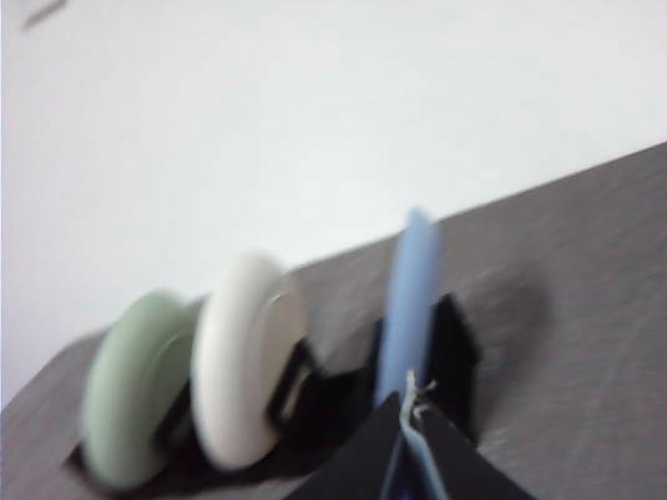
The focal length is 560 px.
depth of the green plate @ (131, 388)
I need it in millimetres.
489 millimetres, roughly.
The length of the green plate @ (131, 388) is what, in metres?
I make the green plate @ (131, 388) about 0.184 metres.
